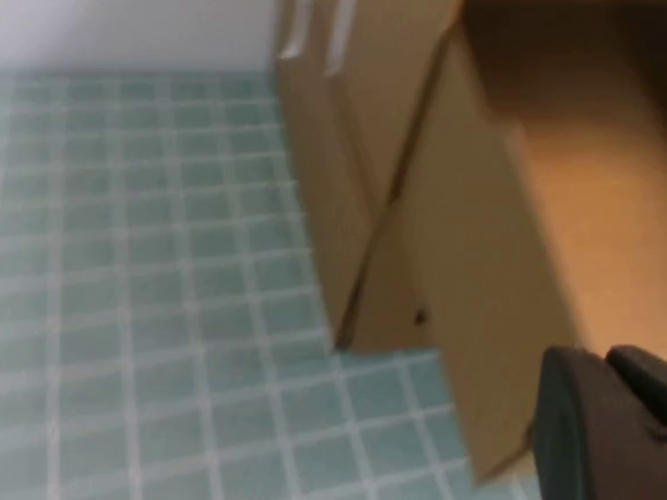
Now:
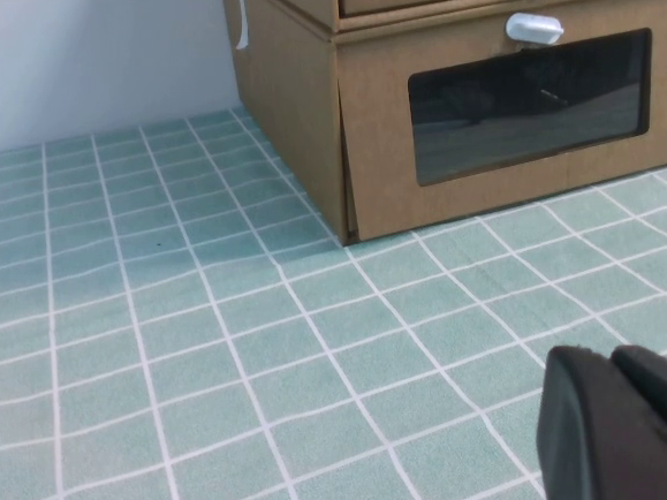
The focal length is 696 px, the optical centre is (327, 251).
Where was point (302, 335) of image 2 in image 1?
[275, 472]
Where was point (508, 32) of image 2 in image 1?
hidden
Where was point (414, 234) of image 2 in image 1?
[400, 351]
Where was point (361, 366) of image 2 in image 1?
out of view
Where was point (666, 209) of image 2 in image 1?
hidden
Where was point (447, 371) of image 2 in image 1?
out of view
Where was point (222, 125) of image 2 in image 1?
[241, 104]
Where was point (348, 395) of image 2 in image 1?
out of view
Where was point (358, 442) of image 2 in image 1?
out of view
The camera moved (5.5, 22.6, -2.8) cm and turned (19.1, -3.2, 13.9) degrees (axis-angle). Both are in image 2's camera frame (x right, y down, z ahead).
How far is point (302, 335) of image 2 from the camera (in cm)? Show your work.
Same point in image 1: (275, 472)
Lens distortion: small
With the camera's turn undone = (275, 472) rotated by (-19.1, 3.2, -13.9) degrees = (405, 770)
Disparity in y = 770 - 335 = 435 px
Pixels from centre = 770 - 251 = 519 px
Depth = (focal length * move down - pixels from centre * move ahead) / disparity = (696 * 22.6 - 519 * (-2.8)) / 435 = (15729.6 - (-1453.2)) / 435 = 17182.8 / 435 = 39.5 cm
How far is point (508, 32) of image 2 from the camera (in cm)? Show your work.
Same point in image 1: hidden, so can't triangulate
Estimated depth: about 42.9 cm
